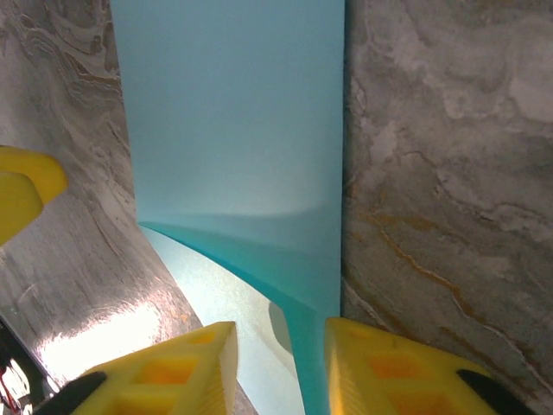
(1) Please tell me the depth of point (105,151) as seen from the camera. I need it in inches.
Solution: I'd estimate 6.1 inches.
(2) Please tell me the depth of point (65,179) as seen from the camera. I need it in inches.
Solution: I'd estimate 5.9 inches.
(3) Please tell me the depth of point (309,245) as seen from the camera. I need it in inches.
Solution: I'd estimate 3.9 inches.
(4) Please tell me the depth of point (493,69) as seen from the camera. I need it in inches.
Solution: I'd estimate 2.6 inches.
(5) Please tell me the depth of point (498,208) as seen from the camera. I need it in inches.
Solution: I'd estimate 2.8 inches.
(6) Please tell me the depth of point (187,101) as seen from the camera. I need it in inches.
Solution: I'd estimate 4.6 inches.
